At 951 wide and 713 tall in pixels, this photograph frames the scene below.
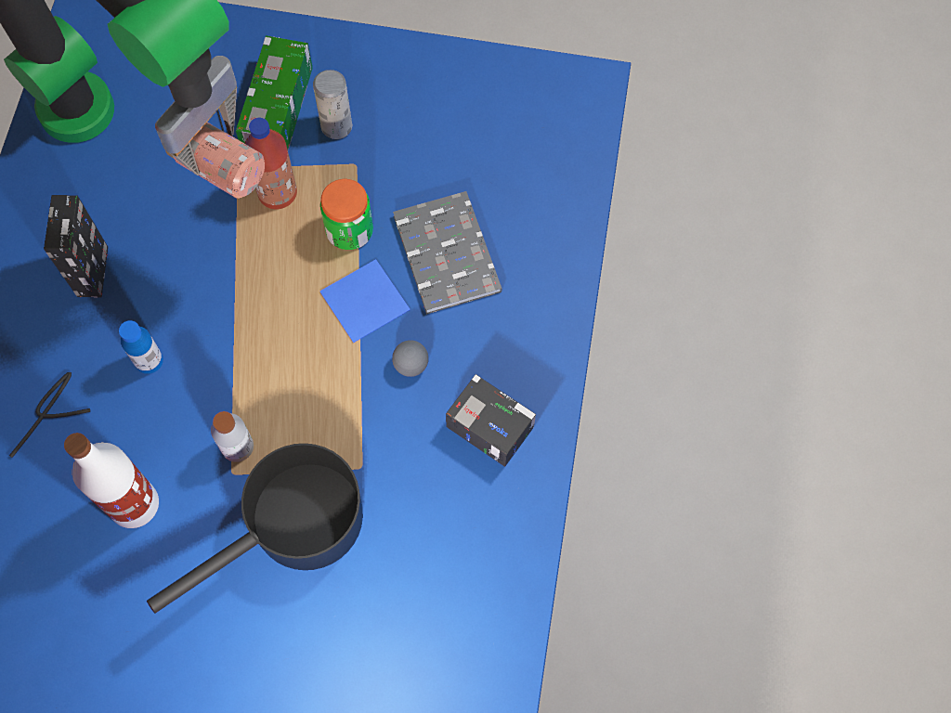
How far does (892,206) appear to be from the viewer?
116.39 inches

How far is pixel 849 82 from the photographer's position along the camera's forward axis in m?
3.08

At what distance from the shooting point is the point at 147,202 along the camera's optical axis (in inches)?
80.79

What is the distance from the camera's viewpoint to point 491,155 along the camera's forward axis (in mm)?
2092

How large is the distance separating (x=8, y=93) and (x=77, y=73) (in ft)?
3.95

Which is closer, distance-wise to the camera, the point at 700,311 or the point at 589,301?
the point at 589,301

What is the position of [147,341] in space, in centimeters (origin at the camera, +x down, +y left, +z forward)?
(-2.3, 49.4, 186.2)

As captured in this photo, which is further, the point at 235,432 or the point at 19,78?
the point at 19,78

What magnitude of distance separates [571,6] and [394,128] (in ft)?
4.02

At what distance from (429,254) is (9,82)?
1.59 meters

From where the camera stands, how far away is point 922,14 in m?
3.16

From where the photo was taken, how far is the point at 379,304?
6.517 ft

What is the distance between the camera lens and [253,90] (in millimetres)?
2048

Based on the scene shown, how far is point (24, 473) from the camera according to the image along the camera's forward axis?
188.1cm

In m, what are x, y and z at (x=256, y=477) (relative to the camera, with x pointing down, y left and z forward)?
(0.178, 0.321, 1.814)

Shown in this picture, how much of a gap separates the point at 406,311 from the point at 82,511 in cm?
58.2

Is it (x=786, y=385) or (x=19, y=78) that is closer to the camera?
(x=19, y=78)

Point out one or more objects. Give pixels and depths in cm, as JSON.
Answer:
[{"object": "bottle", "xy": [231, 436], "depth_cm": 180.3}]
